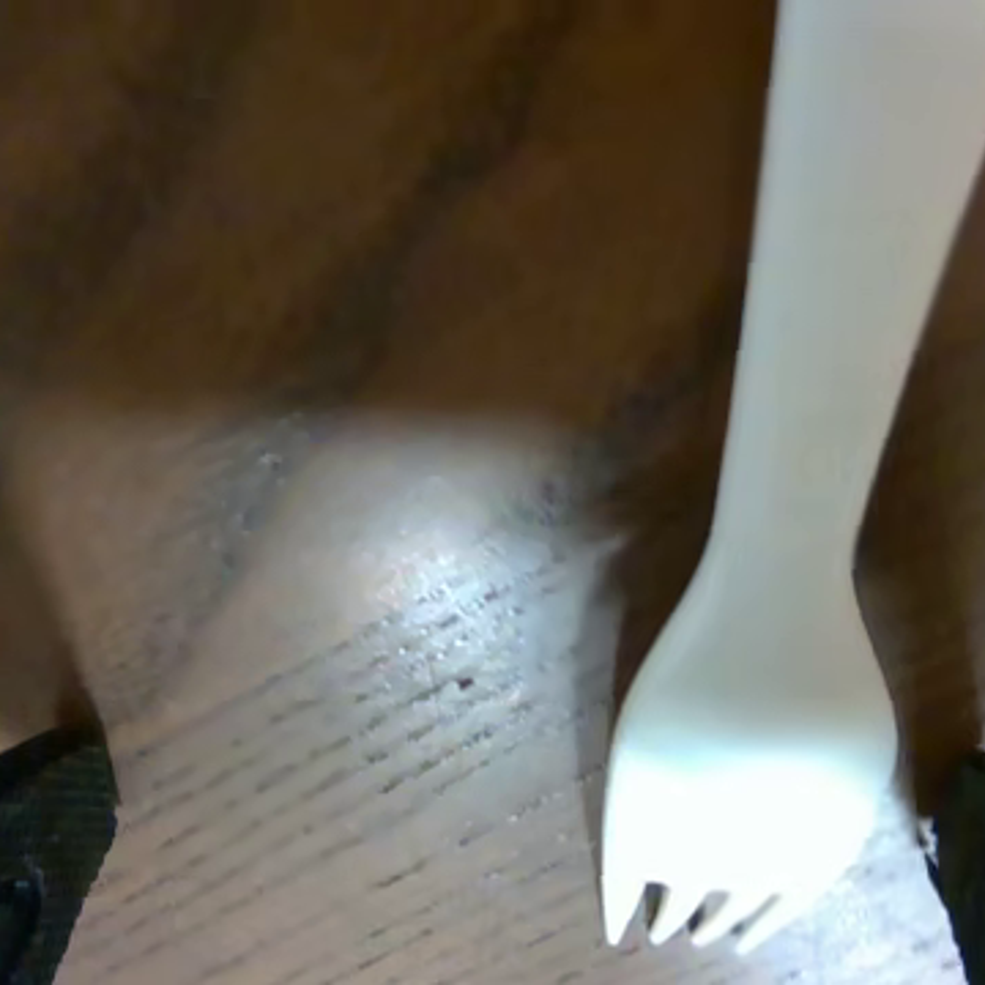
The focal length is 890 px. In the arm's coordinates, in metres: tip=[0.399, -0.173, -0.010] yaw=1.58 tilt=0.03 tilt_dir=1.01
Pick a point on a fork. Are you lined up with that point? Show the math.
Fork: pixel (756, 737)
Spot straight below the gripper: (512, 789)
Gap right in the image: about 0.022 m
Gap up in the image: about 0.015 m
Image right, in the arm's axes = (cos(yaw), sin(yaw)) = (cos(1.58), sin(1.58)) = (-0.009, 1.000)
Image up, in the arm's axes = (-sin(yaw), cos(yaw)) = (-1.000, -0.009)
Move = gap right * image right + gap up * image up = 0.022 * (-0.009, 1.000) + 0.015 * (-1.000, -0.009) = (-0.015, 0.022) m
Target = tip + move = (0.399, -0.173) + (-0.015, 0.022) = (0.384, -0.151) m
Length of the move = sqrt((-0.015)^2 + 0.022^2) = 0.027 m
Lined up (within 0.02 m)? 0.027 >= 0.02, so no
